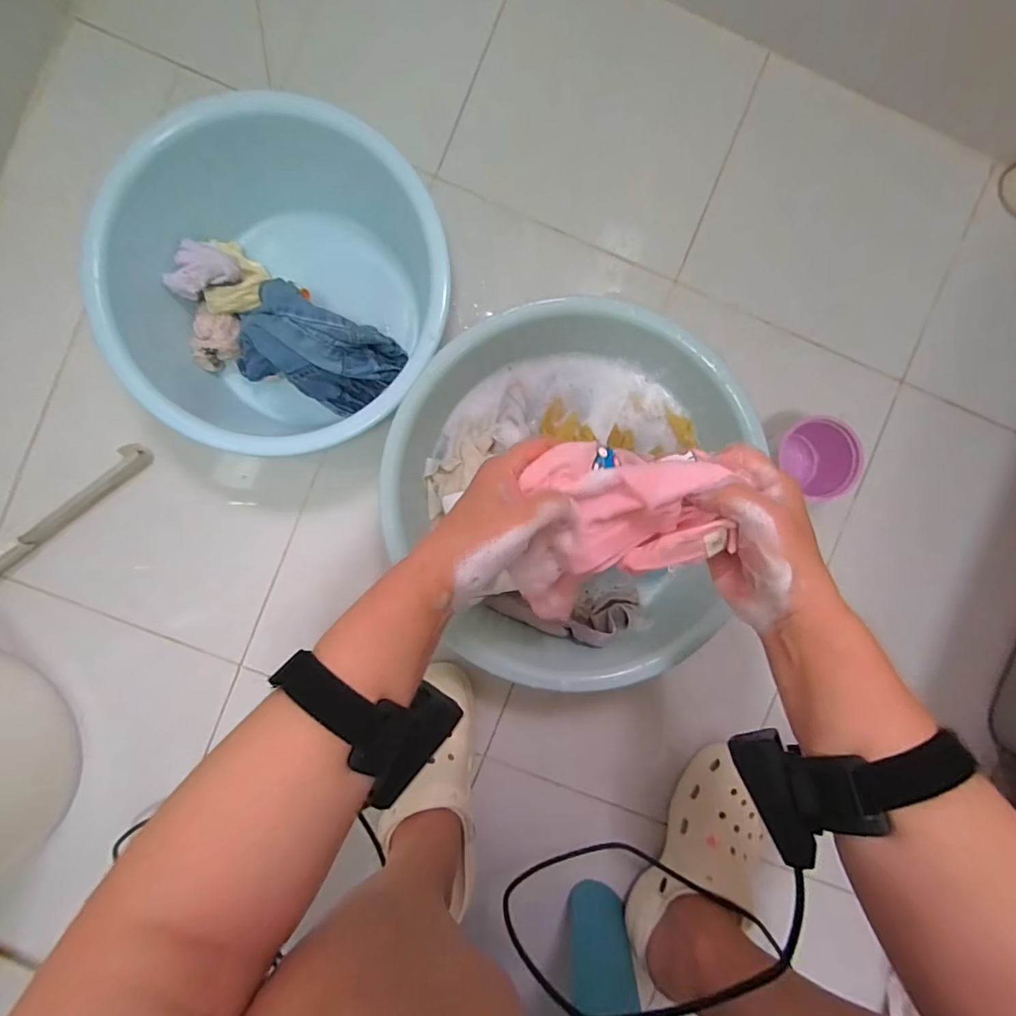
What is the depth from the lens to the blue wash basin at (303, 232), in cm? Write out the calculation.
Edge pixels: (80, 274), (450, 274)
Physical size across the line of sight: about 36.9 cm
Size in pixels = 450 - 80 = 370 px
Focal length: about 480 px
Depth = focal length * physical size / size in pixels = 480 * 36.9 / 370 = 47.9 cm
